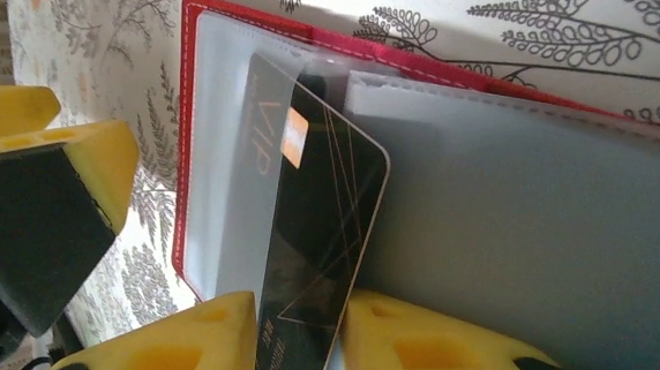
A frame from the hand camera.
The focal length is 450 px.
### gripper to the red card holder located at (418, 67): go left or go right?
Right.

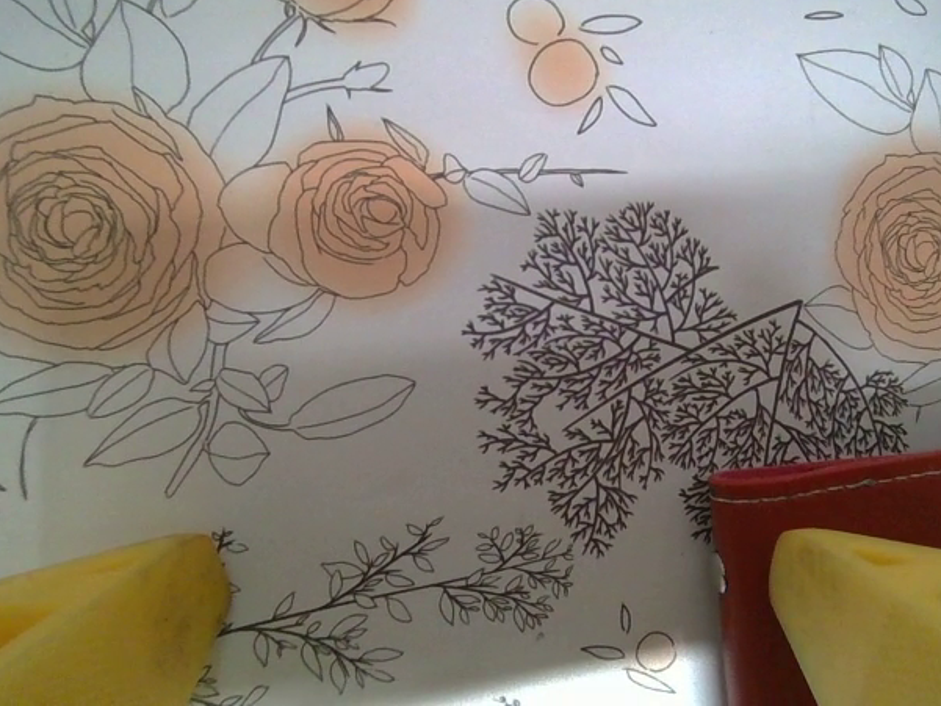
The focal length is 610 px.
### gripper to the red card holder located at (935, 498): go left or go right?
Right.

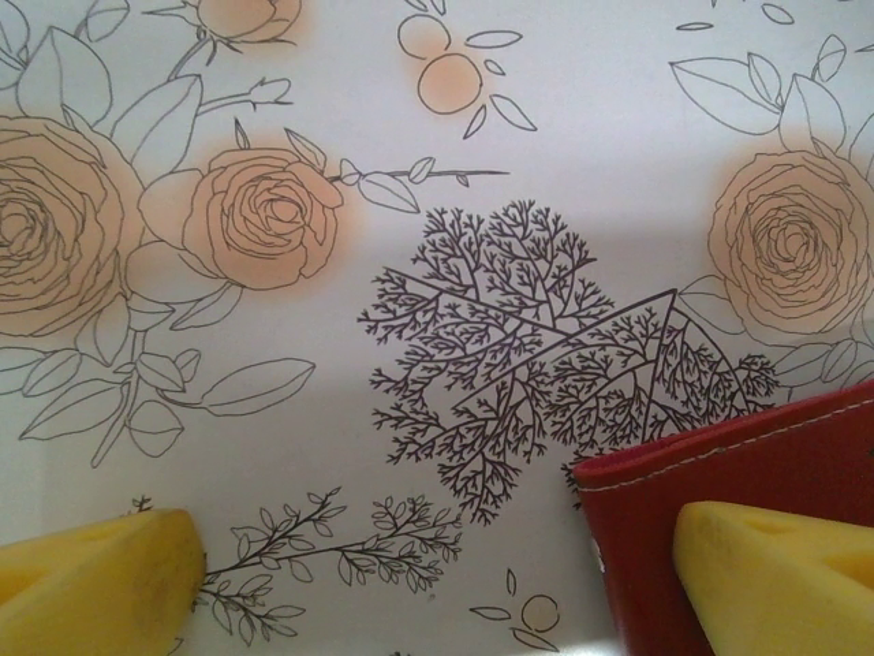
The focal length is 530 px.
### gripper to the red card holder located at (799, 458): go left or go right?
Right.

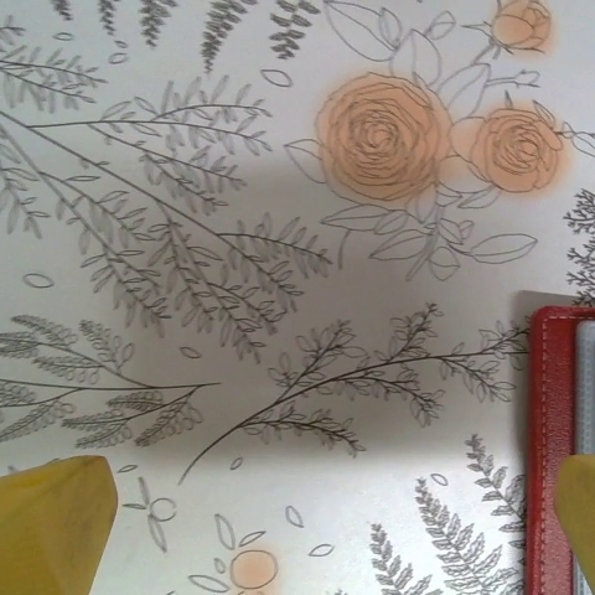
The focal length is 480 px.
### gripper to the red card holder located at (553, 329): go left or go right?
Right.

